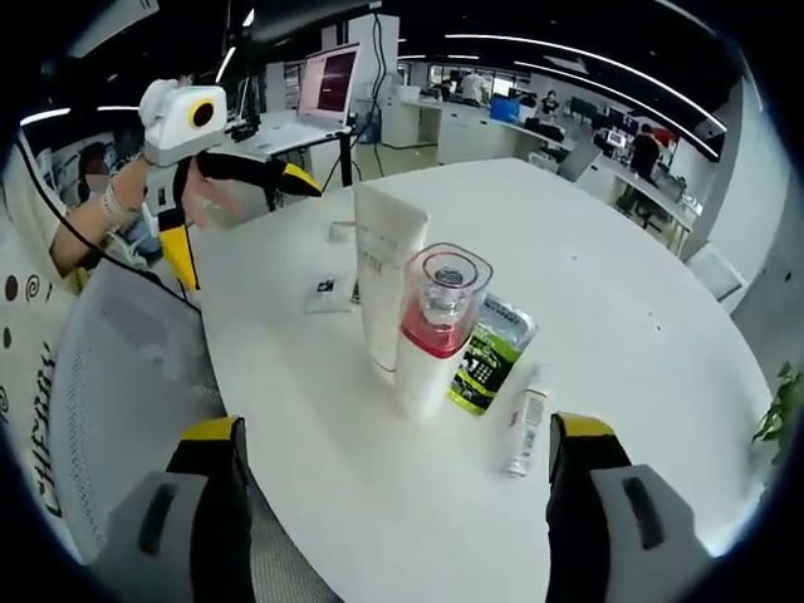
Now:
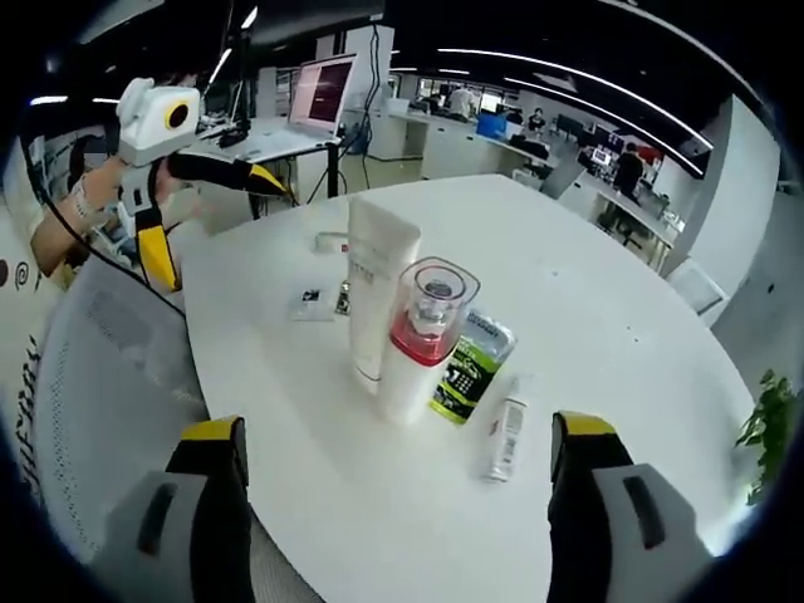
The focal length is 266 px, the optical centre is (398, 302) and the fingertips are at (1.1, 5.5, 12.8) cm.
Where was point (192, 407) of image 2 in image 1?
[209, 403]
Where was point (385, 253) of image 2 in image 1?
[392, 240]
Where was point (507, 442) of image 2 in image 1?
[527, 434]
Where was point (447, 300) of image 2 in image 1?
[459, 289]
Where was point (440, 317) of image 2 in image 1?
[452, 306]
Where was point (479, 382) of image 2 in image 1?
[498, 371]
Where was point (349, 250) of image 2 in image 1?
[358, 239]
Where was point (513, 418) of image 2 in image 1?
[533, 410]
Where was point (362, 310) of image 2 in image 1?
[372, 301]
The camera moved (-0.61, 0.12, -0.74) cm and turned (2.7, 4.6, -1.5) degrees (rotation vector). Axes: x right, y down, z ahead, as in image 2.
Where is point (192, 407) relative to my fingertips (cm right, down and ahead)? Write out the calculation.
In image 1: (209, 403)
Lens distortion: too large to triangulate
Estimated depth ≈ 21.2 cm
Right of the camera ≈ -22.7 cm
Down from the camera ≈ 11.7 cm
From the fingertips = (right, down, depth) - fingertips = (-22.7, 11.7, 21.2) - (1.1, 5.5, 12.8) = (-23.8, 6.2, 8.4) cm
Between the fingers? no
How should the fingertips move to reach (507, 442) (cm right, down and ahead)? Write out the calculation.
In image 1: (527, 434)
Lens distortion: too large to triangulate
Estimated depth ≈ 20.4 cm
Right of the camera ≈ 10.0 cm
Down from the camera ≈ 12.8 cm
From the fingertips = (right, down, depth) - fingertips = (10.0, 12.8, 20.4) - (1.1, 5.5, 12.8) = (8.9, 7.3, 7.6) cm
Between the fingers? no
